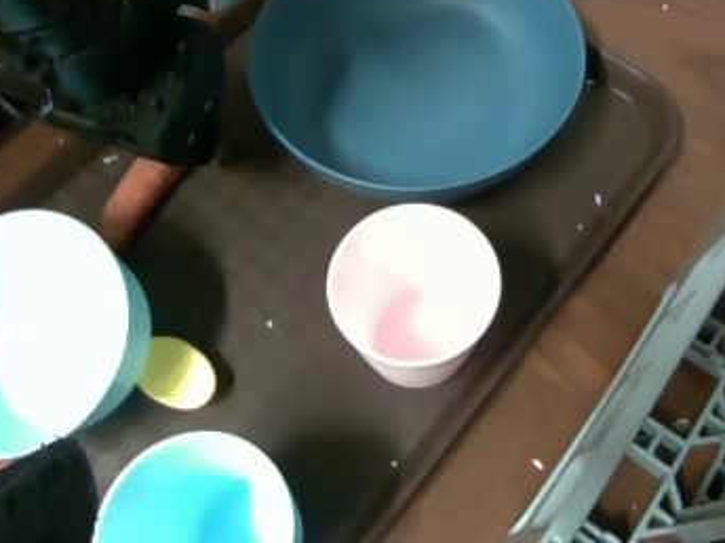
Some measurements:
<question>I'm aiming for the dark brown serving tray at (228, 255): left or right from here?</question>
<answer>Left</answer>
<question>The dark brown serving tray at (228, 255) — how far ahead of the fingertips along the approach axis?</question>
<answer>29.0 cm</answer>
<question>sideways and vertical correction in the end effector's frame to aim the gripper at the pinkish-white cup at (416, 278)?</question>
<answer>0.2 cm to the left / 9.6 cm down</answer>
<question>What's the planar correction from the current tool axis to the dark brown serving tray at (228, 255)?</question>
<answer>11.2 cm to the left / 10.1 cm down</answer>
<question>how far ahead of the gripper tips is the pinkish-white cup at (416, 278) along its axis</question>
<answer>25.0 cm</answer>
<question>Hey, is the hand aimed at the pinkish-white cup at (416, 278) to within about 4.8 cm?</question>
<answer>Nope</answer>
